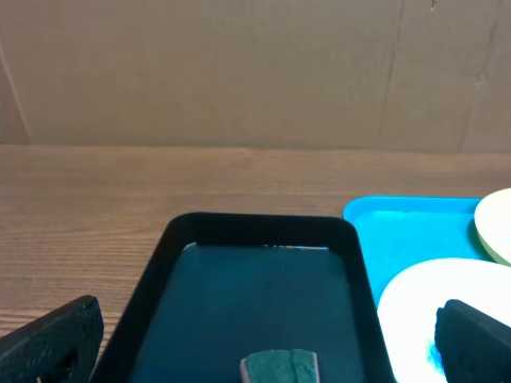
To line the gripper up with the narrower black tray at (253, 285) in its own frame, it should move 1.6cm to the left and 14.9cm down.
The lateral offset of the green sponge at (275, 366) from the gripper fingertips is 0.3cm to the right.
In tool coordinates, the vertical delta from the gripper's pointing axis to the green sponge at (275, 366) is 13.1cm down.
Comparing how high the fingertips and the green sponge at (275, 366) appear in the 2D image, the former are higher.
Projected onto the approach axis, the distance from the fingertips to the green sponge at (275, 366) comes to 8.2cm.
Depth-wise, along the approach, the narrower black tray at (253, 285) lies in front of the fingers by 18.3cm.
